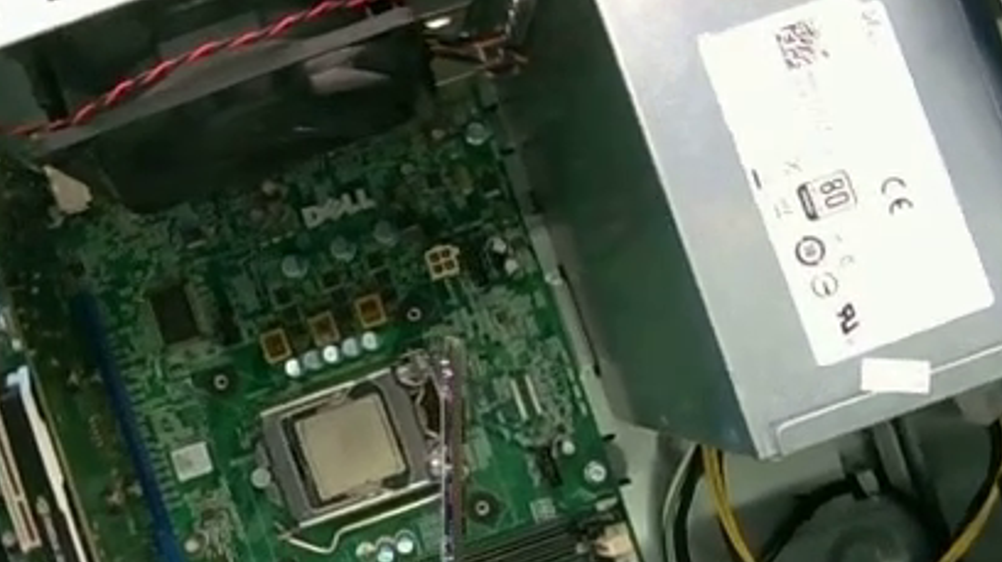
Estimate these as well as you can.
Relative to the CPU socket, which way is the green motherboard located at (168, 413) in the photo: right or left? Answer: left
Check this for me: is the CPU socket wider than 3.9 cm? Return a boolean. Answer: True
